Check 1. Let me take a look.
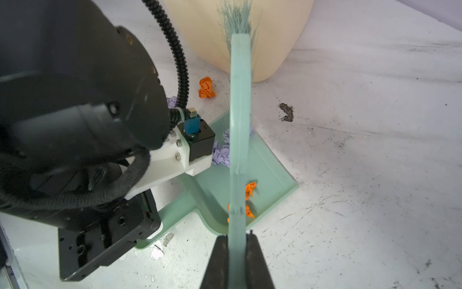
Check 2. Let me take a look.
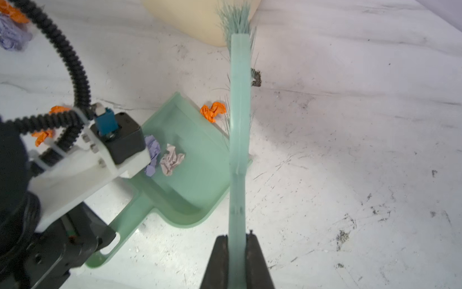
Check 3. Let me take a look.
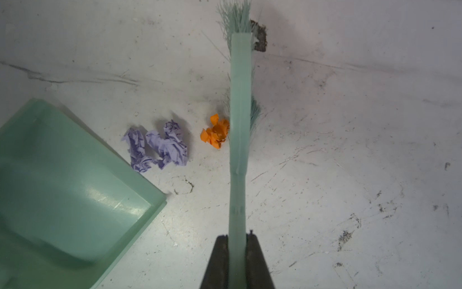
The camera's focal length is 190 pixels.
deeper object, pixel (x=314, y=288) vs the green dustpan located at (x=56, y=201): pixel (x=314, y=288)
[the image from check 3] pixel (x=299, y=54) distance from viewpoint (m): 0.203
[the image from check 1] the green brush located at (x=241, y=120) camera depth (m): 0.086
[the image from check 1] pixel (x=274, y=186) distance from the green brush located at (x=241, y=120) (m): 0.199
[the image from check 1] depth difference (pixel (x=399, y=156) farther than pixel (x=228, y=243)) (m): 0.166
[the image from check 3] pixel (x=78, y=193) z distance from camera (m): 0.192
